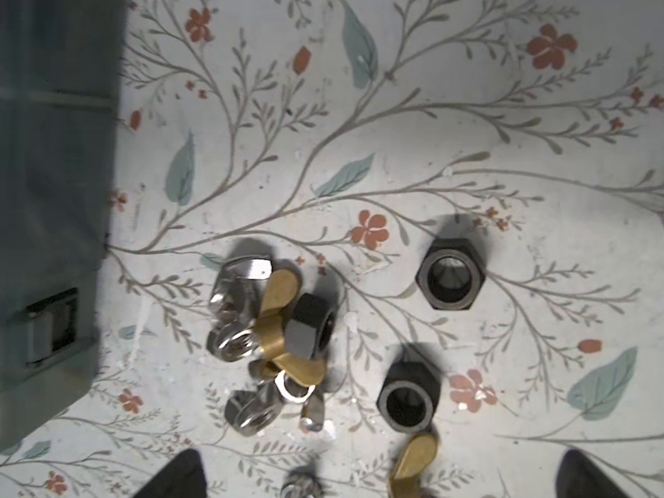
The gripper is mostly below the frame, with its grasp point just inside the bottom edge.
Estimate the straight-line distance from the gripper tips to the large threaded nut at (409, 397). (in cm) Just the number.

8.5

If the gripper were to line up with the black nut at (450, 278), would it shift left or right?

right

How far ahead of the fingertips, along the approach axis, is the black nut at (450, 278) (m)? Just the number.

0.079

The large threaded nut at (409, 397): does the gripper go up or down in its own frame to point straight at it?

down

